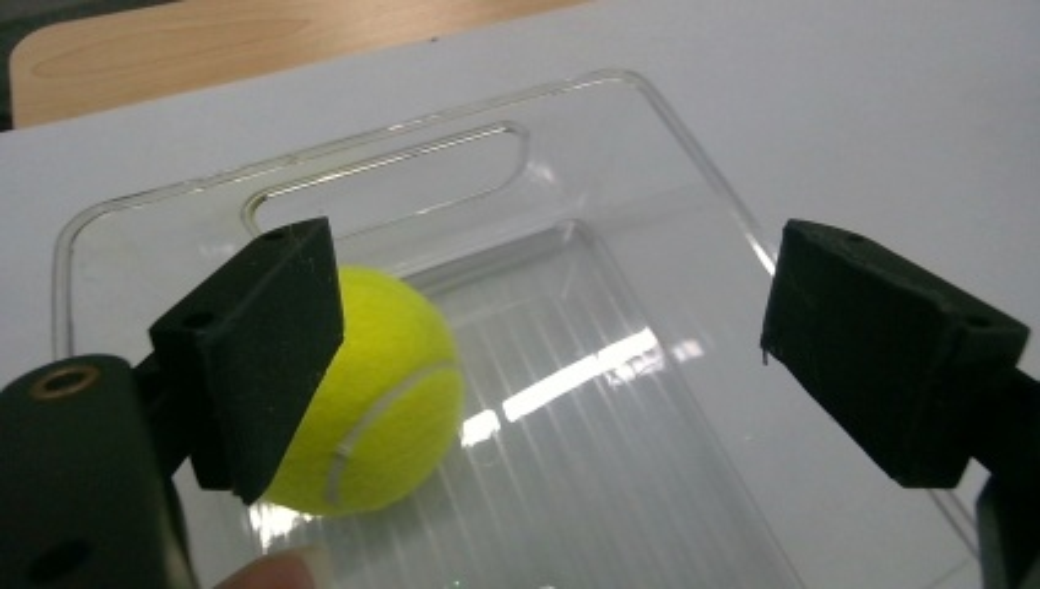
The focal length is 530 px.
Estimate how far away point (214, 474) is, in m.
0.072
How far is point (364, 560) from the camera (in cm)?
15.5
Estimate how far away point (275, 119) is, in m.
0.241
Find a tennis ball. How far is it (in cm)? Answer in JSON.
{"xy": [376, 428], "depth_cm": 12.2}
